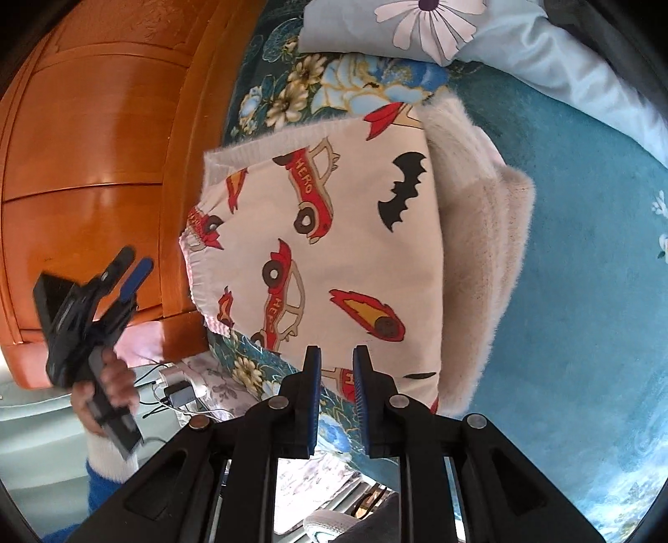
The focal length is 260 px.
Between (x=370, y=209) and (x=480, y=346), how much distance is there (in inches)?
4.33

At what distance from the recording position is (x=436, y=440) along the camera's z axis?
0.194 ft

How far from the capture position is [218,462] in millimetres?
60

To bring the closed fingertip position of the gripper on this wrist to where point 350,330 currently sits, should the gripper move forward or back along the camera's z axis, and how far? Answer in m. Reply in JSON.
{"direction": "forward", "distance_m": 0.037}

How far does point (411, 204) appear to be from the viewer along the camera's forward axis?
0.14 metres

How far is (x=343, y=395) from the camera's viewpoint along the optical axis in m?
0.17

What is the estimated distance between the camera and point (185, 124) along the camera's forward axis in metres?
0.38

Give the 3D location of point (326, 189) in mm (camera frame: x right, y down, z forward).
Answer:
(-6, -70, 178)

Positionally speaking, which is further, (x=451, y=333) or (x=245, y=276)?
(x=245, y=276)

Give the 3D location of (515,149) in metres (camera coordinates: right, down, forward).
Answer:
(0.177, -0.133, 0.177)

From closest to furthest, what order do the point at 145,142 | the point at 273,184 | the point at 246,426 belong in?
the point at 246,426, the point at 273,184, the point at 145,142

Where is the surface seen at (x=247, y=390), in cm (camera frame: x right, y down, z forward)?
(-19.6, 23.5, 52.3)

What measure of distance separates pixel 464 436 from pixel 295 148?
225 mm

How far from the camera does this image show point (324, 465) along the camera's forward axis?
1.953 ft

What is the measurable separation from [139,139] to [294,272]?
446 millimetres

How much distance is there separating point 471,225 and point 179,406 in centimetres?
63.2

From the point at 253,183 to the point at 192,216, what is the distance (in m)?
0.08

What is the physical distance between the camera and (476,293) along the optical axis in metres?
0.13

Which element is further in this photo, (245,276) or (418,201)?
(245,276)

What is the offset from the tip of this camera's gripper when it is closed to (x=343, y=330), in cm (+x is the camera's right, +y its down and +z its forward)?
(0.5, -0.7, 4.0)

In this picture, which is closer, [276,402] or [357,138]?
[276,402]

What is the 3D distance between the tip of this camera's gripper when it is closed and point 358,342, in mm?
36

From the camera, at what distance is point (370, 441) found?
68 mm

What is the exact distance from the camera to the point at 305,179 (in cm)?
19.1

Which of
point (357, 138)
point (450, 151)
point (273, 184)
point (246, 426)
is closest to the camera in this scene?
point (246, 426)

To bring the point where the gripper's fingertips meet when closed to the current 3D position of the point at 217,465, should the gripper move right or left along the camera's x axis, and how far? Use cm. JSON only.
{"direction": "left", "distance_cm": 3.7}

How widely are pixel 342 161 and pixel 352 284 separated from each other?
86mm
